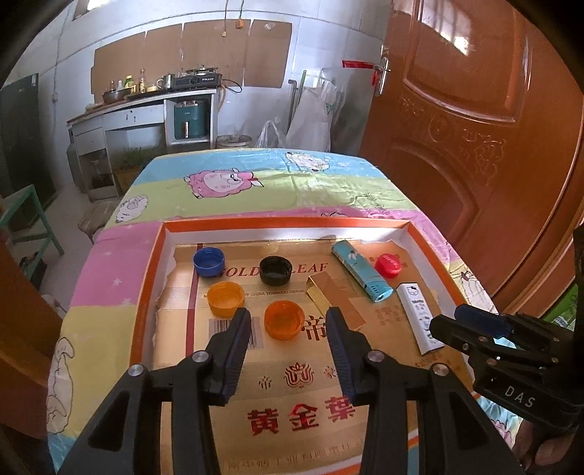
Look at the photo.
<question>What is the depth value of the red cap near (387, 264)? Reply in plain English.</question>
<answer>In camera coordinates, the red cap near (387, 264) has a depth of 23.0 centimeters.</answer>
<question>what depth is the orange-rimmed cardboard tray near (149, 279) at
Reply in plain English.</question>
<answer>From the lens, the orange-rimmed cardboard tray near (149, 279) is about 16.1 centimeters away.</answer>
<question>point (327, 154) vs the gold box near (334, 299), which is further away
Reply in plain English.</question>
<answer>Of point (327, 154) and the gold box near (334, 299), the camera is farther from point (327, 154).</answer>
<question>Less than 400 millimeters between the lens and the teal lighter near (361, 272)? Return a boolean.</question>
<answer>True</answer>
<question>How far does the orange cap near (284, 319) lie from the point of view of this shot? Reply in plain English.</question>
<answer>From where the picture was taken, the orange cap near (284, 319) is about 16.7 centimeters away.</answer>
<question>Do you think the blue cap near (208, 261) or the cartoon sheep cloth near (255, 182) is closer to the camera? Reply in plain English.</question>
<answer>Between the cartoon sheep cloth near (255, 182) and the blue cap near (208, 261), the nearer to the camera turns out to be the blue cap.</answer>
